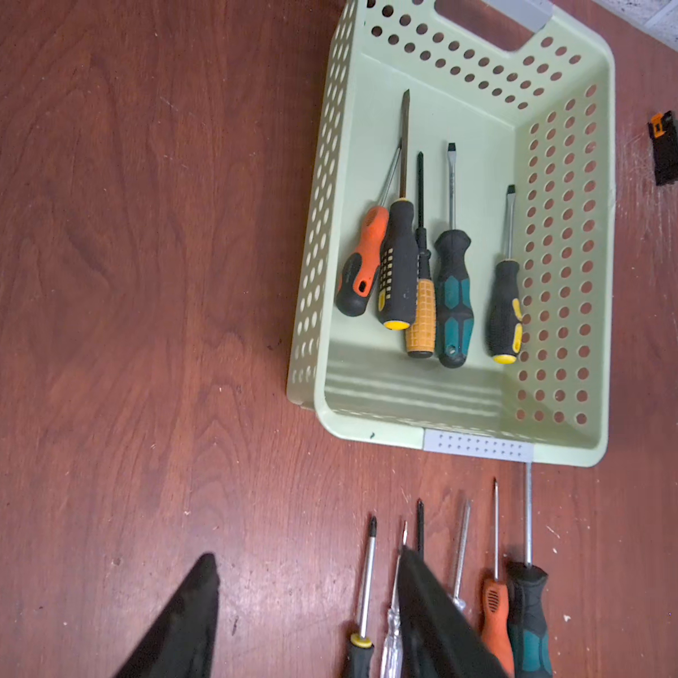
From the tips of the fingers, how far forward along the approach axis is the orange-handled screwdriver seen at x=363, y=262 in cm?
20.2 cm

From the tips of the fingers, how far forward along the approach axis is the light green bin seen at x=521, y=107 in cm?
33.7 cm

Could you tell me how far to the left or right the orange-handled screwdriver seen at x=363, y=262 is from the fingers in cm?
right 3.5 cm

How far vertically does the light green bin sit from the gripper's forward line, in the gripper's own frame in cm?
up 11.2 cm

Q: lateral offset of the light green bin from the end effector's fingertips. Give it in cm.
right 19.0 cm

